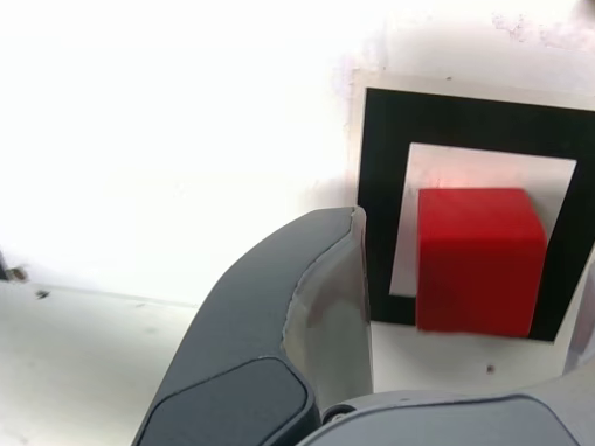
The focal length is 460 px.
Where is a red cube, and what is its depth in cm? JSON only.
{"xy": [481, 236], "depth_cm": 14.7}
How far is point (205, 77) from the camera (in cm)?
16.4
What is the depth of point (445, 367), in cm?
22.8
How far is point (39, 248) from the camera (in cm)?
21.3
